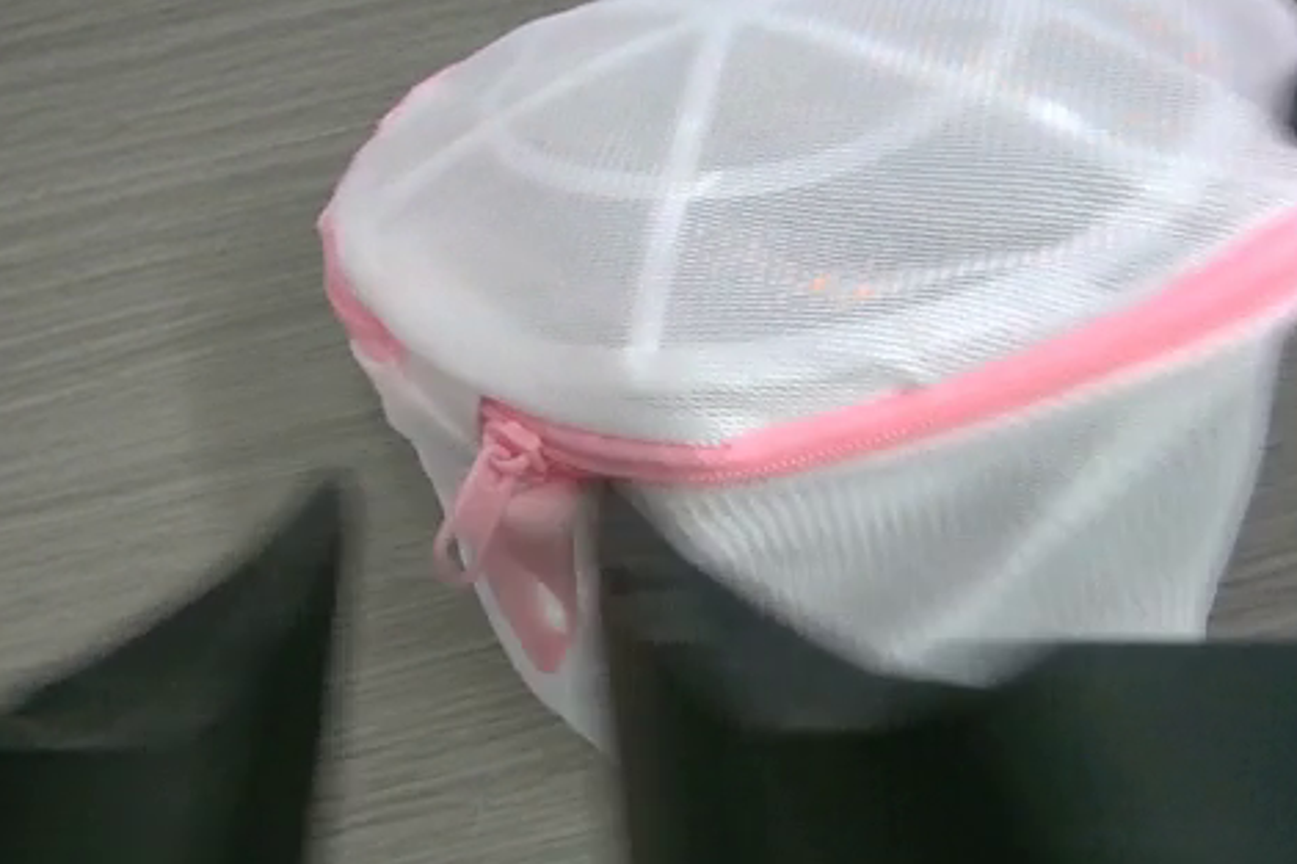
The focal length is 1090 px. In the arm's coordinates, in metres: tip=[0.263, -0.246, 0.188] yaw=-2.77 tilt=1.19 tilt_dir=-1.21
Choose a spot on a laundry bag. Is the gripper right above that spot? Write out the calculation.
Laundry bag: at (906, 258)
Spot straight below the gripper: (477, 509)
Offset right in the image ≈ 0.056 m
Offset up in the image ≈ 0.029 m
Image right, in the arm's axes = (cos(yaw), sin(yaw)) = (cos(-2.77), sin(-2.77)) = (-0.932, -0.363)
Image up, in the arm's axes = (-sin(yaw), cos(yaw)) = (0.363, -0.932)
Move = offset right * image right + offset up * image up = 0.056 * (-0.932, -0.363) + 0.029 * (0.363, -0.932) = (-0.042, -0.047) m
Goal = tip + move = (0.263, -0.246) + (-0.042, -0.047) = (0.221, -0.293) m
Length of the move = sqrt((-0.042)^2 + (-0.047)^2) = 0.063 m
Lined up (within 0.02 m)? 0.063 >= 0.02, so no
